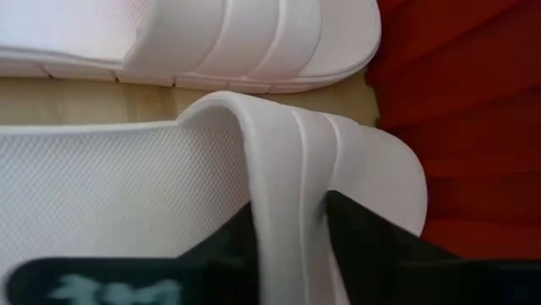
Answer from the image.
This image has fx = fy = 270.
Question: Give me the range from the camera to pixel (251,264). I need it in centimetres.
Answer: 6.3

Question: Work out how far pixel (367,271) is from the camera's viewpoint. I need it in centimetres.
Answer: 6.9

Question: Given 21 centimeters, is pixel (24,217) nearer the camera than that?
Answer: yes

